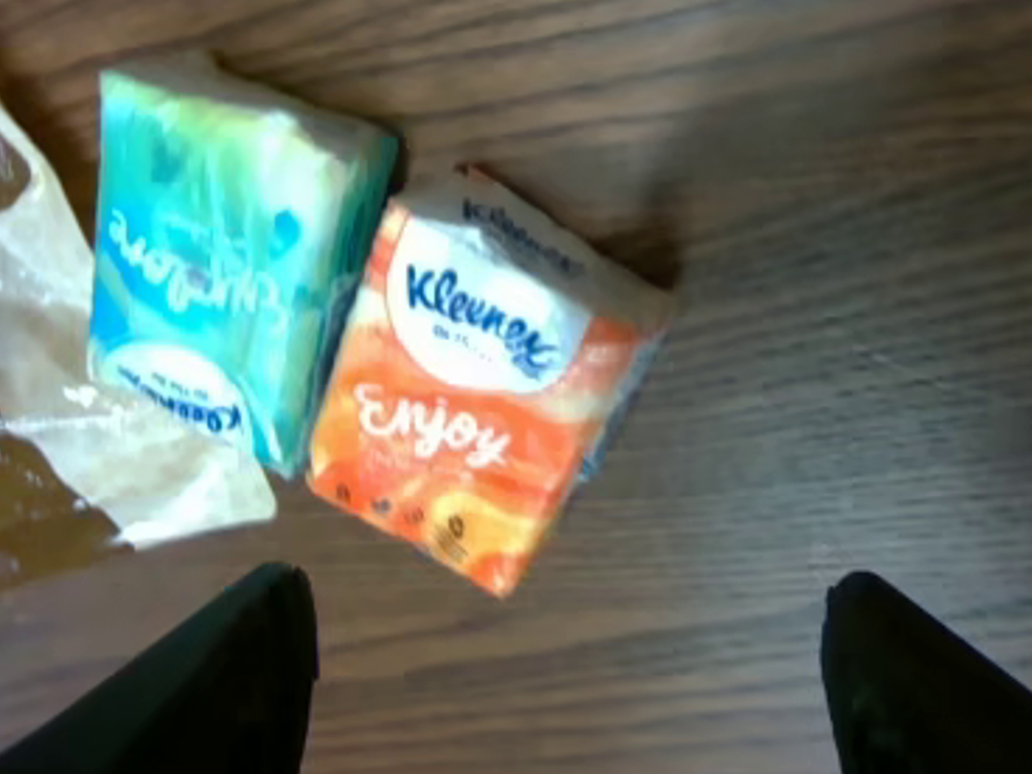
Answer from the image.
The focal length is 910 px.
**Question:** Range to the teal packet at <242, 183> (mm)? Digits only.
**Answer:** 166

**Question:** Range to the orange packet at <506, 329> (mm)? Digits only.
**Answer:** 159

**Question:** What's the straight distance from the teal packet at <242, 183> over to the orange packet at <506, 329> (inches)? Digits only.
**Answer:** 2.2

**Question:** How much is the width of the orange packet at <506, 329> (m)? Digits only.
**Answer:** 0.052

